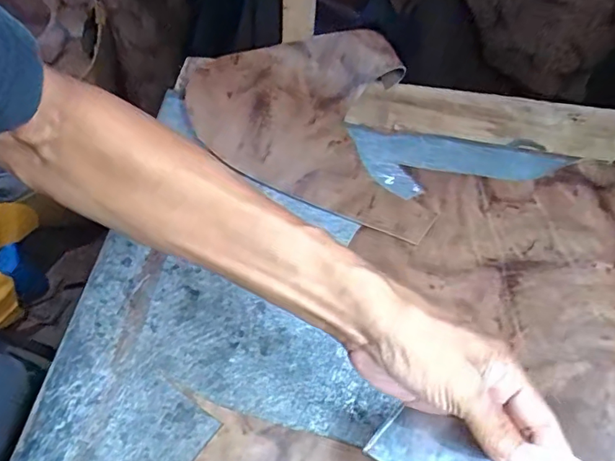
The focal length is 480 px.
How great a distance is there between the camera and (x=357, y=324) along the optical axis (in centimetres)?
27.4

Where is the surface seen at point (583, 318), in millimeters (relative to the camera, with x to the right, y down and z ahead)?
(254, 81, 446)

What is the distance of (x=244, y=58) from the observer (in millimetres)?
598

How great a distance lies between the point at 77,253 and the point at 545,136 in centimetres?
131.5

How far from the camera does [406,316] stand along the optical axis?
266mm

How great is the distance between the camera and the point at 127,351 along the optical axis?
41.3 cm

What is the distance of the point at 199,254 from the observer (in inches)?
11.65

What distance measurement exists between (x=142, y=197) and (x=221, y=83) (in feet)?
0.99

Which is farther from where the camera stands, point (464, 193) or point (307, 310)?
point (464, 193)

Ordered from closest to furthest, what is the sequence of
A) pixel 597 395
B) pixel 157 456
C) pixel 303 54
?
pixel 157 456, pixel 597 395, pixel 303 54

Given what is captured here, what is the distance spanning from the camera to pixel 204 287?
0.45 metres

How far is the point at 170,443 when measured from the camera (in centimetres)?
37.8

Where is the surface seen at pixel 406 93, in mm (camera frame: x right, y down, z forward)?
(125, -173, 614)

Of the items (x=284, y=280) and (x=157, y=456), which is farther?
(x=157, y=456)

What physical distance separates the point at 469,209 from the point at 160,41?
1081 mm

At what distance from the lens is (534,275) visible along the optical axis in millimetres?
476

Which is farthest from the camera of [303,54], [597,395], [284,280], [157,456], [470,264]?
[303,54]

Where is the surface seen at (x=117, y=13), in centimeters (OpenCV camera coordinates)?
(-49.7, -56.7, 127.0)

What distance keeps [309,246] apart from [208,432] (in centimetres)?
19.9

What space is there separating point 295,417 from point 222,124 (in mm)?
315

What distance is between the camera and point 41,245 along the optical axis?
1.44 metres

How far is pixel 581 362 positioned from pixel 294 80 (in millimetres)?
423

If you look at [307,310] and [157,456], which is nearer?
[307,310]
